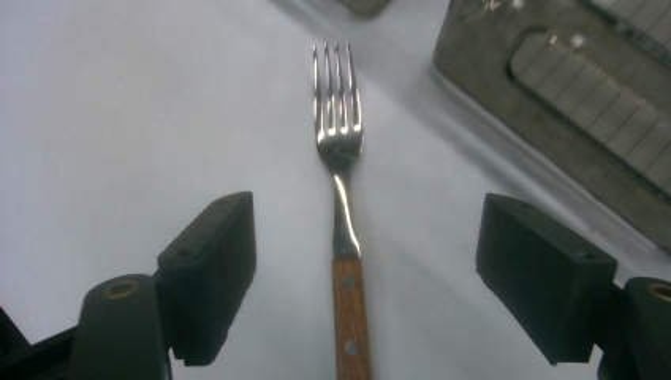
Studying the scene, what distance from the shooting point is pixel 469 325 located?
153mm

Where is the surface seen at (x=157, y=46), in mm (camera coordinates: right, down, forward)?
(-103, -83, 199)

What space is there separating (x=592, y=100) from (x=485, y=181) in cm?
6.6

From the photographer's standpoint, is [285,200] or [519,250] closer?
[519,250]

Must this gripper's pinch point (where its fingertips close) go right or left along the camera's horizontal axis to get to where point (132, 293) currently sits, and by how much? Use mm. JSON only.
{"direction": "left", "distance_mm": 46}

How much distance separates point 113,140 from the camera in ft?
0.620

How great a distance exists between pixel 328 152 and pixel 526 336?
123 mm

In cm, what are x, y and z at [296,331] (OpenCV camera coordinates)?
(-1.8, 6.6, 16.0)

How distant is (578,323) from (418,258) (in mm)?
95

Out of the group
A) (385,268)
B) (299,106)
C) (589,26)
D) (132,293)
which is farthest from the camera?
(299,106)

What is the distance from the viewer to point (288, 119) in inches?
7.16

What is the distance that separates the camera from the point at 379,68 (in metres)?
0.183

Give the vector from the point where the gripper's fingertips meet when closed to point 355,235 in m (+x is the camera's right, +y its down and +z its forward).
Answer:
(0.001, 0.015, 0.054)

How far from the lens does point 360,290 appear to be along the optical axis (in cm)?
15.1

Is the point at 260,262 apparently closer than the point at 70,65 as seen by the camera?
Yes

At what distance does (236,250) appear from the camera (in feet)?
0.277

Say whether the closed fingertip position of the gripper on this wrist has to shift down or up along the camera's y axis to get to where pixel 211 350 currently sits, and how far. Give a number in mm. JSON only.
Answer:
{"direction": "down", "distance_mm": 26}

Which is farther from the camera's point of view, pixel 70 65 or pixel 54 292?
pixel 70 65

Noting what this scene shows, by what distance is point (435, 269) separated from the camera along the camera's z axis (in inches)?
6.27

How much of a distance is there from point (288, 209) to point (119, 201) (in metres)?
0.092

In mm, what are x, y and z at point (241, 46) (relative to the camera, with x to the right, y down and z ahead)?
(-53, -81, 194)

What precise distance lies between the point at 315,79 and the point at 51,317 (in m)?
0.181

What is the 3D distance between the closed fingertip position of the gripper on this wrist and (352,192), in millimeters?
58

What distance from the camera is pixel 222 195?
17.7 cm

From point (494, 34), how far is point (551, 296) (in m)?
0.102

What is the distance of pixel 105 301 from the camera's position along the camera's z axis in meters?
0.060

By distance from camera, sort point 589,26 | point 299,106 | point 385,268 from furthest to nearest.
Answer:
point 299,106 > point 385,268 > point 589,26
